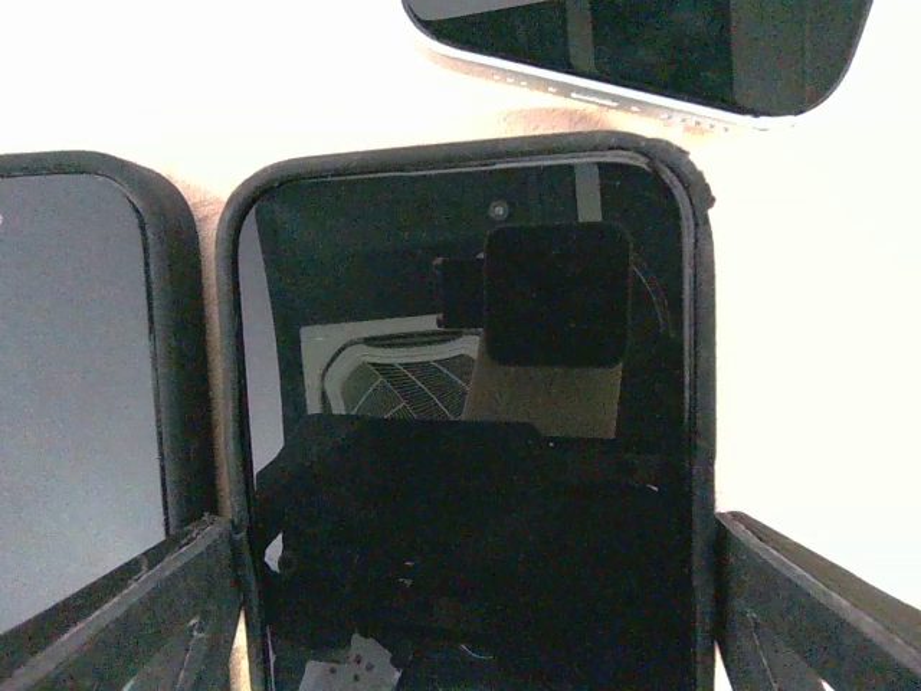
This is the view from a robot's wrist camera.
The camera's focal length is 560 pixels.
Prompt: Along the tool's pointing axis, how far past the tip is the phone near [682, 61]?
Response: about 2.4 cm

Prompt: What's the sideways correction so the jaws line up with the phone near [682, 61]?
Response: 3.2 cm to the right

